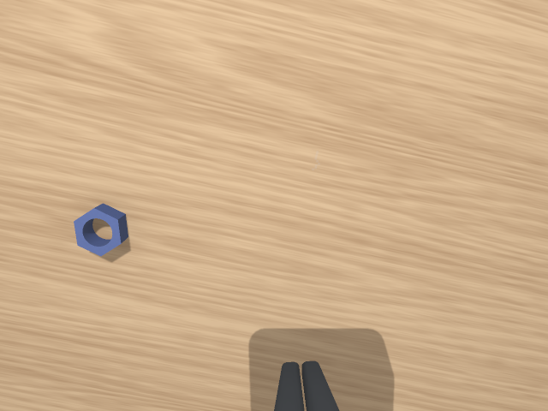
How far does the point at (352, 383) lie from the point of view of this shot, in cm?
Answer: Roughly 13.6 cm
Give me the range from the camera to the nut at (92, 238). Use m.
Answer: Roughly 0.118 m
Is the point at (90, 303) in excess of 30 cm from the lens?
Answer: No
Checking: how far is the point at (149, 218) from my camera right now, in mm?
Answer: Roughly 121 mm
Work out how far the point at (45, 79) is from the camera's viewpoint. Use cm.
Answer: Roughly 11.1 cm
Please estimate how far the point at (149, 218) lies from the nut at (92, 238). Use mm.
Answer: Roughly 18 mm
